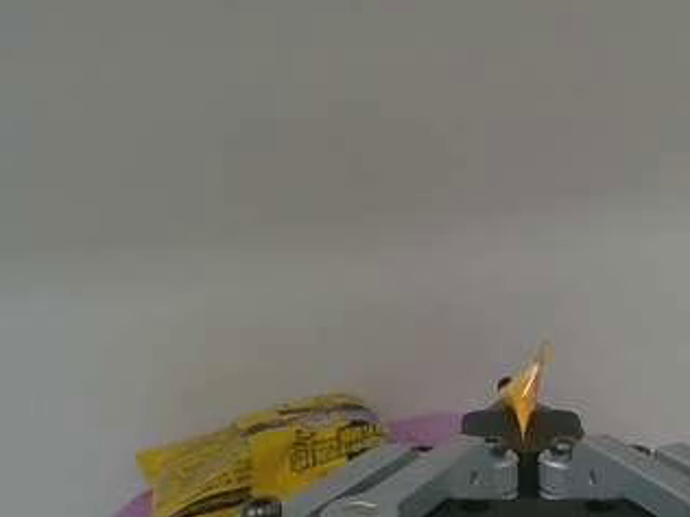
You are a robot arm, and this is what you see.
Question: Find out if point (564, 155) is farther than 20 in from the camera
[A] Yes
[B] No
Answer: B

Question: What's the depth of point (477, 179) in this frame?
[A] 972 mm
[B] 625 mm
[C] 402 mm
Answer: C

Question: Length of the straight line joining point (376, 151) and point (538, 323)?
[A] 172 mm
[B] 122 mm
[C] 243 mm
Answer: B

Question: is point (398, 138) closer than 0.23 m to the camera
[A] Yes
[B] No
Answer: B

